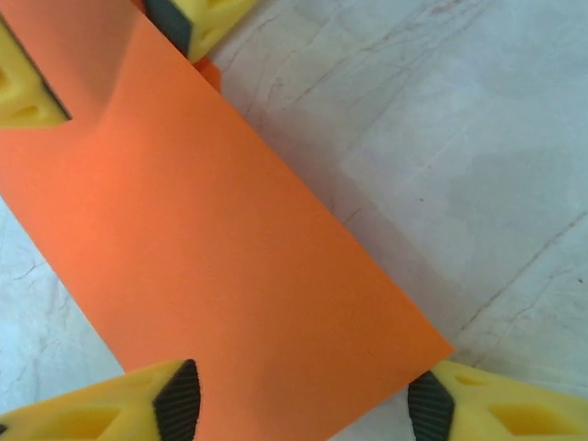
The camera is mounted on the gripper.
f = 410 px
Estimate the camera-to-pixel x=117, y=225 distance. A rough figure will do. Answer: About 12 cm from the camera.
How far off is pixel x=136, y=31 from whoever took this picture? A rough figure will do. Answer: Somewhere near 11 cm.
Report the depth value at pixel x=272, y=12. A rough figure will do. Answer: Somewhere near 11 cm.
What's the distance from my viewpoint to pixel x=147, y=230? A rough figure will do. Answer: Maybe 11 cm.
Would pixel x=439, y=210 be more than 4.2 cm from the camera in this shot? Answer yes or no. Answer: yes
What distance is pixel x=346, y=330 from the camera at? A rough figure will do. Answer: I'd say 9 cm.
